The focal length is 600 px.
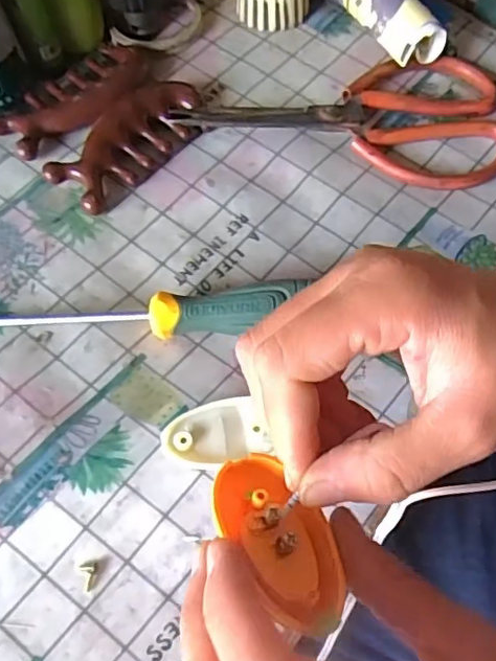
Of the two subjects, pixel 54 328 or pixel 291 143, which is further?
pixel 291 143

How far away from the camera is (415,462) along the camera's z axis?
168mm

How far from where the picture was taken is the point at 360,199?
0.351 meters

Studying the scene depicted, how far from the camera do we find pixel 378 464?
0.556 ft

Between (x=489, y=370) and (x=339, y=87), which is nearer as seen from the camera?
(x=489, y=370)

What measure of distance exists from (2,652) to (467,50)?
442mm

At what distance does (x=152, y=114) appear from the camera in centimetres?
37.6

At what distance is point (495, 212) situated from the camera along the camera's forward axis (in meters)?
0.342

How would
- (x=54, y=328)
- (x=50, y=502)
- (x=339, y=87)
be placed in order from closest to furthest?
(x=50, y=502) → (x=54, y=328) → (x=339, y=87)

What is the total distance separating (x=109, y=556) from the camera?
0.870ft

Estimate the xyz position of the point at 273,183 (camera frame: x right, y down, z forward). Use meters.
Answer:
(0.017, -0.087, 0.362)

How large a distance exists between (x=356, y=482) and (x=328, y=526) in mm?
21

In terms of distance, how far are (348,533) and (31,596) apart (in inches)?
6.11

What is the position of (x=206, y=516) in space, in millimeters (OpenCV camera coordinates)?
(-18, 85, 269)

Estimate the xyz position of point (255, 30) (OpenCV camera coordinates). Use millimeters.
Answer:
(8, -206, 428)

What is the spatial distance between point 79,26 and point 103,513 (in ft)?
1.007

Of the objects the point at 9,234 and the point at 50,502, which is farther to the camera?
the point at 9,234

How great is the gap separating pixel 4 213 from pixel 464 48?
12.55 inches

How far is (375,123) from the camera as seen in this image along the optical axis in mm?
375

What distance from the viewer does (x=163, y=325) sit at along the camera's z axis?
30.2 centimetres

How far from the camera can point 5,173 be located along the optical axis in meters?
0.374

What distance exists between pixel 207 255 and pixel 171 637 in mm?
194

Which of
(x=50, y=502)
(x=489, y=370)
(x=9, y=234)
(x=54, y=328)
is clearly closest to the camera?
(x=489, y=370)
